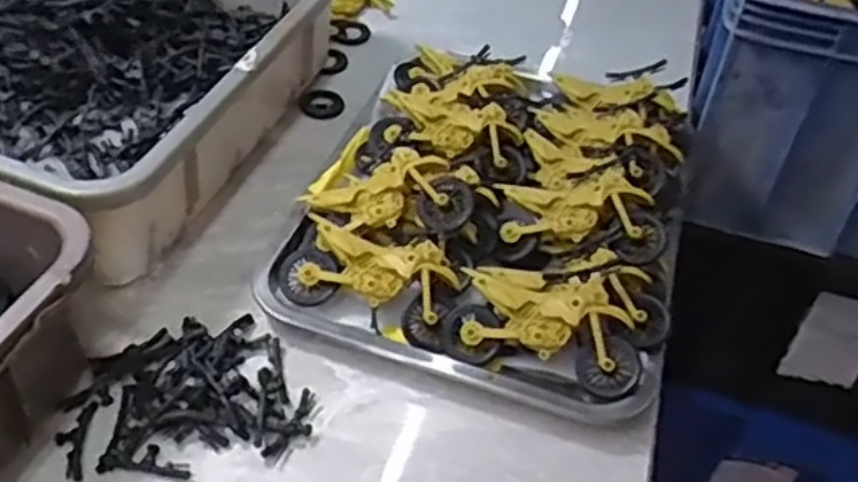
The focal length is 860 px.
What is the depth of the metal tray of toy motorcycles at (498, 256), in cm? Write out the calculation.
Edge pixels: (252, 284), (672, 284)
Physical span ~ 30.7 cm
Span in pixels = 672 - 252 = 420 px
Depth = focal length * physical span / span in pixels = 860 * 30.7 / 420 = 62.9 cm
